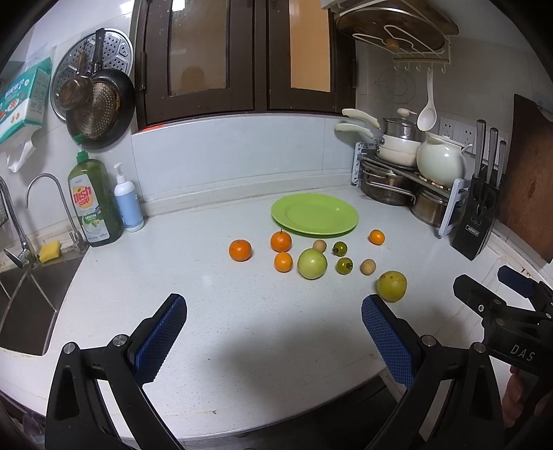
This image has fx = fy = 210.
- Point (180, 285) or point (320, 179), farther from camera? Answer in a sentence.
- The more distant is point (320, 179).
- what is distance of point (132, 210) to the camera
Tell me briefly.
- Estimated at 45.5 cm.
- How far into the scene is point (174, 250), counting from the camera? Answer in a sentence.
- It's roughly 41.7 cm from the lens.
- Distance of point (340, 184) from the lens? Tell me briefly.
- Approximately 73.6 cm.
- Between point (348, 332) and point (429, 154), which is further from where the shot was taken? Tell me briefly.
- Point (429, 154).
